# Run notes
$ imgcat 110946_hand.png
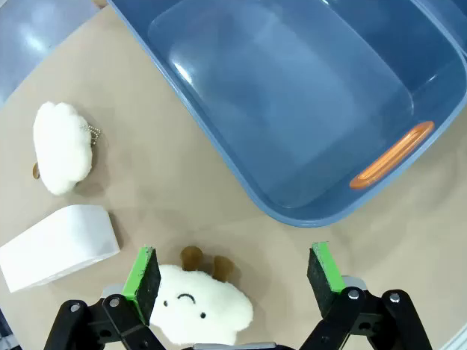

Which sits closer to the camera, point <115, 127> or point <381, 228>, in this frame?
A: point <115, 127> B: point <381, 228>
B

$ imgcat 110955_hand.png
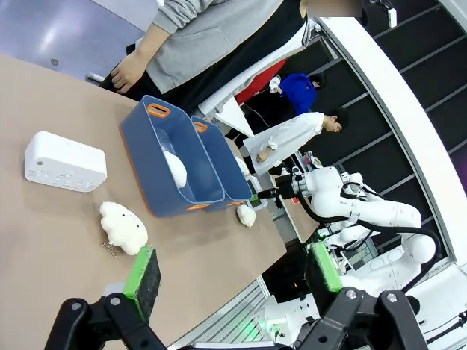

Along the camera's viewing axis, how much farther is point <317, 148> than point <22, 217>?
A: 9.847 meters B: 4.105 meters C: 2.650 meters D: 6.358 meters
B

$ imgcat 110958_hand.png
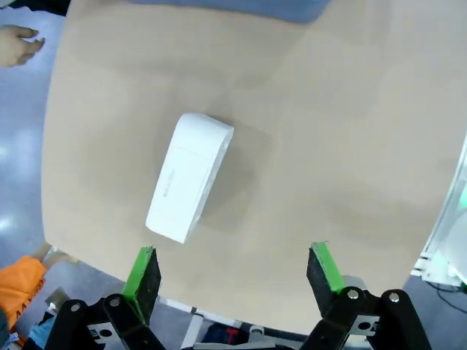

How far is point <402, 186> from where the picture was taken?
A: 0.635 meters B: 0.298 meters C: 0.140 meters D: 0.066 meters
B

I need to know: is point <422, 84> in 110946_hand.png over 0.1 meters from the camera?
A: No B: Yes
B

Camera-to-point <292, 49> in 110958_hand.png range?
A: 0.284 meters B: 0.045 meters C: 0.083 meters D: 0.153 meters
A

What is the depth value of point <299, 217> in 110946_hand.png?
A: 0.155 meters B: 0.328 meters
A

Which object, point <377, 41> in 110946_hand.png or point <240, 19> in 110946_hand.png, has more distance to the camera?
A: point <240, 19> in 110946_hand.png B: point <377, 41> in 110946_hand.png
A

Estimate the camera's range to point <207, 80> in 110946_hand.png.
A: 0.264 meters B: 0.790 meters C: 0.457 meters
A

